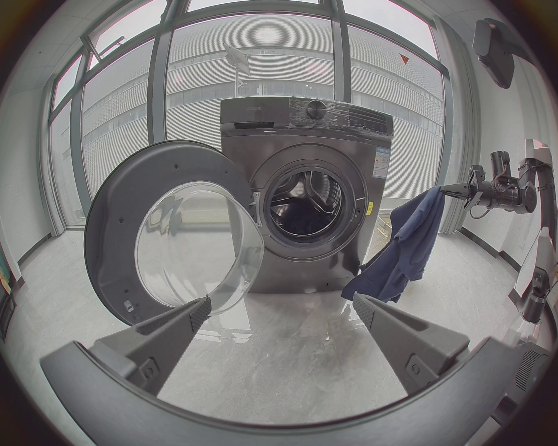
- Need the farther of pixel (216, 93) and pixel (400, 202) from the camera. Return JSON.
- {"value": "pixel (400, 202)"}
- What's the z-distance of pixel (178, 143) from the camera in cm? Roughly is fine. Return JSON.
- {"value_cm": 23}
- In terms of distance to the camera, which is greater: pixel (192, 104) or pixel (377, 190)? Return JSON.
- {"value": "pixel (192, 104)"}
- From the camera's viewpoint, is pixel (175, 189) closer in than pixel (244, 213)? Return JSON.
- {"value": true}
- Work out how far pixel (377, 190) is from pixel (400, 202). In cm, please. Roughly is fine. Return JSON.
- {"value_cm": 131}
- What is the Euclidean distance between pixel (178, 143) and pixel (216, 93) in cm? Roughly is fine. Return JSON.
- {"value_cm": 118}
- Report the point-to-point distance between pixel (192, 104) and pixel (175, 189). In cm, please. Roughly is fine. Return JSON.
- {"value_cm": 127}
